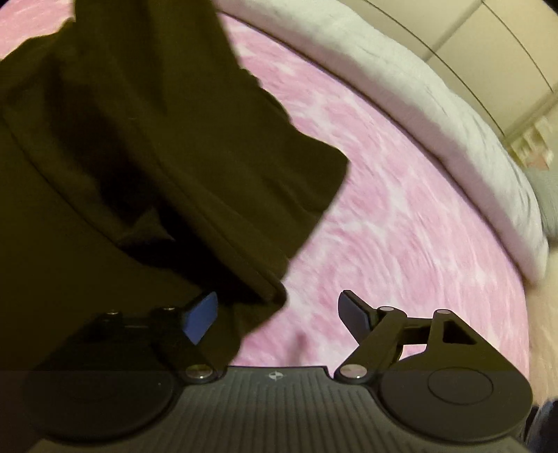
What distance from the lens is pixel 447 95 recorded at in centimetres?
51.6

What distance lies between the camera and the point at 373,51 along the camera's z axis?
45.0 centimetres

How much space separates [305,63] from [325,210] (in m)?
0.396

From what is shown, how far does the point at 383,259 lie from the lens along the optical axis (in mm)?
278

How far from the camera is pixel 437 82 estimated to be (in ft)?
1.765

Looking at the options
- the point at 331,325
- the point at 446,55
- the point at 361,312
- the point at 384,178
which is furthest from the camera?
the point at 446,55

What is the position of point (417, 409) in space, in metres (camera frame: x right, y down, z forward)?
(0.030, 0.037, 0.041)

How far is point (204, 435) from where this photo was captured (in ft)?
0.120

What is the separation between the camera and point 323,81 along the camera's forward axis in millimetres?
448

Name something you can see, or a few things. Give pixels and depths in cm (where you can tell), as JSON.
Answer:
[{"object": "dark garment", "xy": [138, 157]}, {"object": "pink rose-patterned blanket", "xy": [400, 227], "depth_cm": 32.5}]

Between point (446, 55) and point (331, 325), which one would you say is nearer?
point (331, 325)

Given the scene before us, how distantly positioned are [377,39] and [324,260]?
642 mm

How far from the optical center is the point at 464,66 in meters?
1.100

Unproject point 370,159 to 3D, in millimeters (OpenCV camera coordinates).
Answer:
(142, -122, 372)

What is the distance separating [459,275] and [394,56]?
511mm

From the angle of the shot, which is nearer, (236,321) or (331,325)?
(236,321)

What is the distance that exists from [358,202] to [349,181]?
32 millimetres

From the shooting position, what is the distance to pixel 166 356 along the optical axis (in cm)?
6.0
